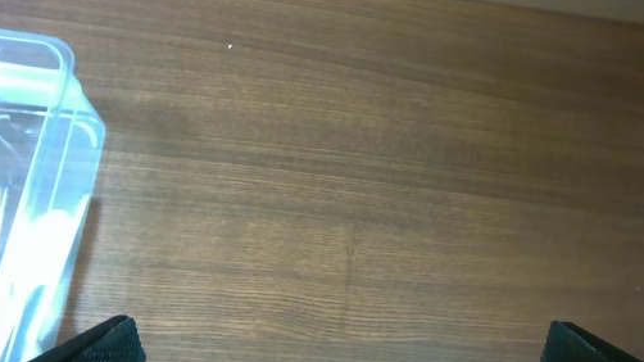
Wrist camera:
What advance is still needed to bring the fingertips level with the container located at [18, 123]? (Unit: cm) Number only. 27.9
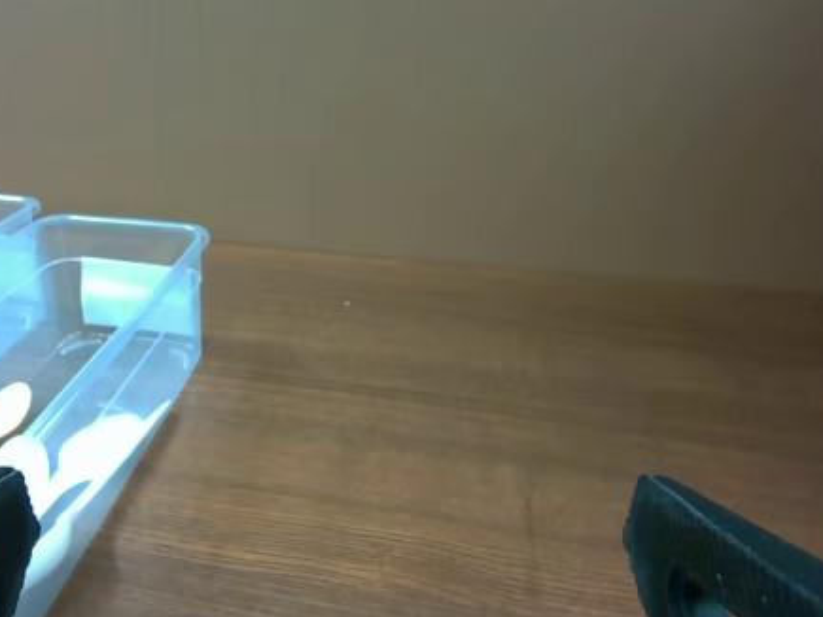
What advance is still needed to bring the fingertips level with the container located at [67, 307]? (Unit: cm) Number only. 35.1
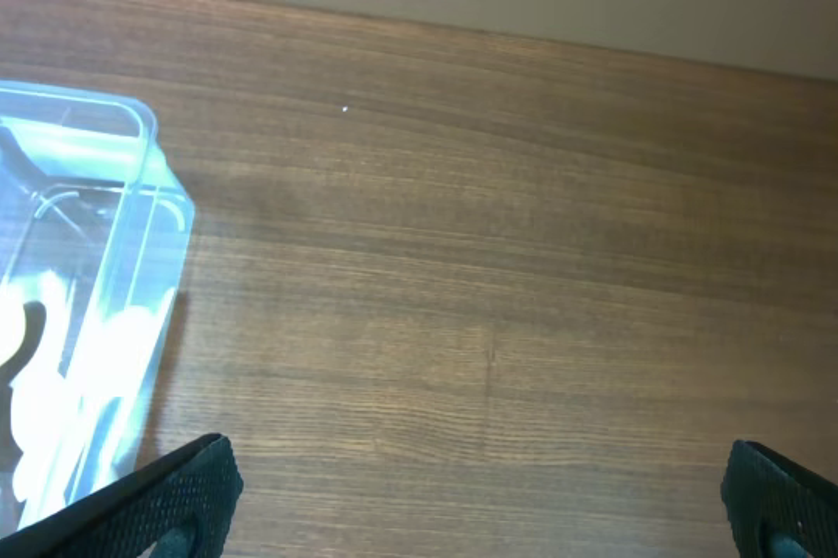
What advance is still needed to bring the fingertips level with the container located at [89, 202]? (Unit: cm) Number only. 28.0
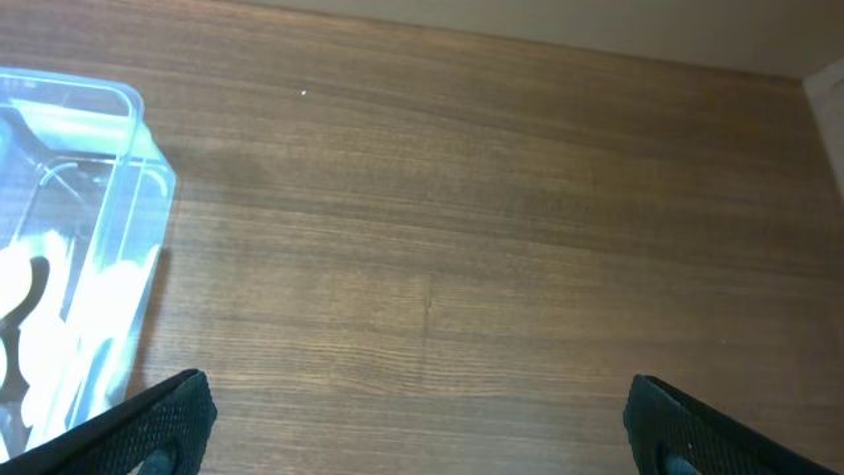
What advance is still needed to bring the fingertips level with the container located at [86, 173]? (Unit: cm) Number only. 27.8
